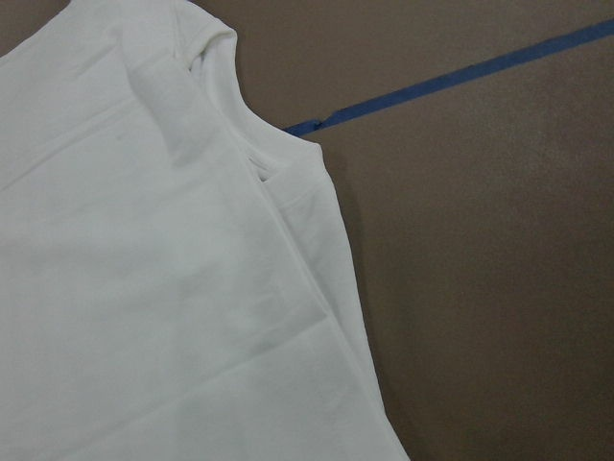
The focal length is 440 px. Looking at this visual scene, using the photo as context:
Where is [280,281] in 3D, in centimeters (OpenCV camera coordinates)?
(-1.5, 2.8, 23.8)

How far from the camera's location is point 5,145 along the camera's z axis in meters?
0.393

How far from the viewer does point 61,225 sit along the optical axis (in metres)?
0.319

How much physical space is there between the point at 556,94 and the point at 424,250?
107 mm

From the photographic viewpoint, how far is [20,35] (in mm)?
482

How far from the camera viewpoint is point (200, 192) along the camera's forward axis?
0.285 m

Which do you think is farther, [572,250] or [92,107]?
[92,107]

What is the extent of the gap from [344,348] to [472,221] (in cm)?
8.8

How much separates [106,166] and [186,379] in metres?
0.178

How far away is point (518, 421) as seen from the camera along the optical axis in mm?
179

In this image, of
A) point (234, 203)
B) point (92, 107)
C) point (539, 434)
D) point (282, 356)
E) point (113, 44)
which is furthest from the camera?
point (113, 44)

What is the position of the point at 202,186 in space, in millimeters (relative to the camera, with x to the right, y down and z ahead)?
(-68, -27, 285)

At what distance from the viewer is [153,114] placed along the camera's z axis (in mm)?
334

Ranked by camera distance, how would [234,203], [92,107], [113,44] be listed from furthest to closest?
[113,44], [92,107], [234,203]

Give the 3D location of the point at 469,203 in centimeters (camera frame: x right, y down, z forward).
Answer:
(8.1, -1.3, 22.3)

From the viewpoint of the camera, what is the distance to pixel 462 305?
0.205 metres

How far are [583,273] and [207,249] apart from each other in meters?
0.194

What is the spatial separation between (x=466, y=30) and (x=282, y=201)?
0.499 ft

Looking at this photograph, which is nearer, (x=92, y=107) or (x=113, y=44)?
(x=92, y=107)

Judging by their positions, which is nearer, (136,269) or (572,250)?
(572,250)

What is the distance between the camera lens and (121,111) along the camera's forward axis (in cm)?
35.1

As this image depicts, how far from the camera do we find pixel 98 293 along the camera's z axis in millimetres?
281

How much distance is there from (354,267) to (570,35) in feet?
0.569
